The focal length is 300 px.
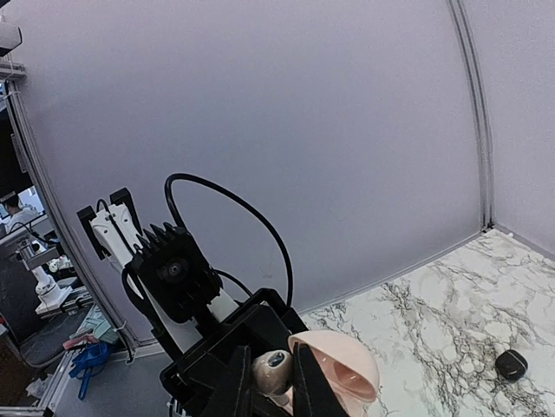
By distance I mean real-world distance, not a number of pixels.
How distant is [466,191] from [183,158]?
0.708 m

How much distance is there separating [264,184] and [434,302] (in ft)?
1.385

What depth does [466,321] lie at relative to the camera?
44.1 centimetres

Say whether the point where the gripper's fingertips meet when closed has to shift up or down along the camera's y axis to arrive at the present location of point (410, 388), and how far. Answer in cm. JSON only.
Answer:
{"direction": "down", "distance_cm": 23.0}

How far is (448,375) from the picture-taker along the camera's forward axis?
36.1 centimetres

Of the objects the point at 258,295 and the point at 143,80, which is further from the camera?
the point at 143,80

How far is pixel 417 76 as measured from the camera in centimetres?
58.4

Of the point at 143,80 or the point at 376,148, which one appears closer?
the point at 143,80

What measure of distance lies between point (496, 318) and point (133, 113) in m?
0.791

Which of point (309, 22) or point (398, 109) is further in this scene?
point (398, 109)

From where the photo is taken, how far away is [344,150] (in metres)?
0.608

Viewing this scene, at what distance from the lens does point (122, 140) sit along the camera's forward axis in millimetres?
539

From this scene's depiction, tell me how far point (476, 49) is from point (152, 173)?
811 millimetres

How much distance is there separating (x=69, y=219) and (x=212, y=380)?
1.952ft

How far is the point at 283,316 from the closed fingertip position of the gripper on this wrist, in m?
0.098

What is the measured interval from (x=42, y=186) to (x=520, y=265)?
1059 millimetres

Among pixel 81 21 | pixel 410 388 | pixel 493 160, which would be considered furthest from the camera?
pixel 493 160

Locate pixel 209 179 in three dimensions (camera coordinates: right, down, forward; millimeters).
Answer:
(-121, -54, 586)

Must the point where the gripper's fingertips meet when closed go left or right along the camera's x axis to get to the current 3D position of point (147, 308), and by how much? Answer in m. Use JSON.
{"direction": "left", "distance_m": 0.111}

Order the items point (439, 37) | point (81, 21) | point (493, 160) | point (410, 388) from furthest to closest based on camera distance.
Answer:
point (493, 160) → point (439, 37) → point (81, 21) → point (410, 388)

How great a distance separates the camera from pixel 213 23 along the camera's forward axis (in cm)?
49.9

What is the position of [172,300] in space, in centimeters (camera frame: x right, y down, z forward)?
(-5.3, 5.1, 15.2)

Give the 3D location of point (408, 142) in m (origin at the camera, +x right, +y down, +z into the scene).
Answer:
(0.316, -0.147, 0.623)

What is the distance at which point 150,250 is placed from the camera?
0.461 ft

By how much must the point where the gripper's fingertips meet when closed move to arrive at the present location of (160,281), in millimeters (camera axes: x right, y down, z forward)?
(-58, -12, 53)

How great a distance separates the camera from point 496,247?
1.900ft

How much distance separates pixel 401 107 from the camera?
598 millimetres
